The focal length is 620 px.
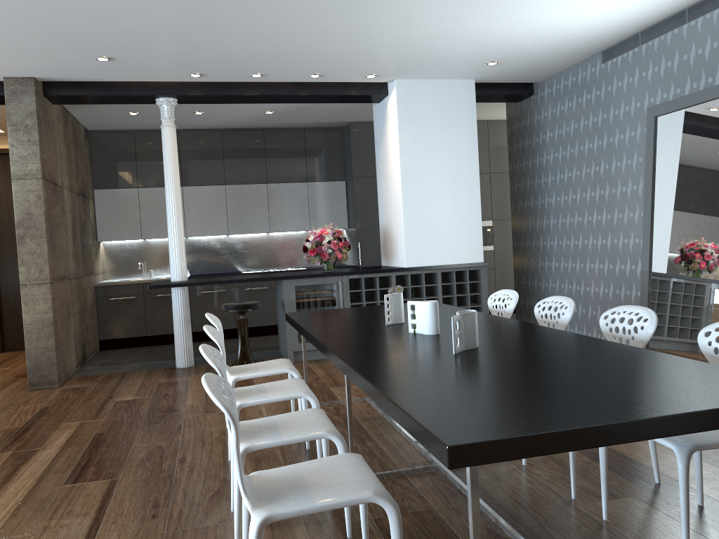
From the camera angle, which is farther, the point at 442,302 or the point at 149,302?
the point at 149,302

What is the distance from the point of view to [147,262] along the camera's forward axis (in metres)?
9.13

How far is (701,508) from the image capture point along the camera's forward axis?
2709 millimetres

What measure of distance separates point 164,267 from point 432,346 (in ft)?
23.1

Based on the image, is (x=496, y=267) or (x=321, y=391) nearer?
(x=321, y=391)

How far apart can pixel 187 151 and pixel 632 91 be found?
5.87 meters

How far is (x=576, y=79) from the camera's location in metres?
6.63

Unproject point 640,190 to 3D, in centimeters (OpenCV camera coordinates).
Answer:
(260, -73, 575)

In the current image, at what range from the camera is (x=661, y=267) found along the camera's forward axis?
536 cm

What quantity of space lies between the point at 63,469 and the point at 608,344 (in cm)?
313

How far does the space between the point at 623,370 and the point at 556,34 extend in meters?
4.25

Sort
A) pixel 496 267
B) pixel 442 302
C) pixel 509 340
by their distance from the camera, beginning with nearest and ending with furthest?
1. pixel 509 340
2. pixel 442 302
3. pixel 496 267

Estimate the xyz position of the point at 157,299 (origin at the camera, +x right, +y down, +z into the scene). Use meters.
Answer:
(-2.73, 0.40, 8.43)

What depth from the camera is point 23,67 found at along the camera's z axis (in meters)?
5.62

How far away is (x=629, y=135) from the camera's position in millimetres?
5855

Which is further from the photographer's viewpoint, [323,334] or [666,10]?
[666,10]

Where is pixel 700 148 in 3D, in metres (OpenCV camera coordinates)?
(2.71, -0.96, 4.96)

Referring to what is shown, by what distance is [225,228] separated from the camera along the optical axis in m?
9.02

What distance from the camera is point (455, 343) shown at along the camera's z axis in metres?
2.71

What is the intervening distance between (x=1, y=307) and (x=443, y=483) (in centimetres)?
775

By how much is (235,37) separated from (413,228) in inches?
109

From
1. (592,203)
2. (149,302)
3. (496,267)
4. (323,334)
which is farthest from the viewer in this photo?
(496,267)

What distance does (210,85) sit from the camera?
21.7 ft
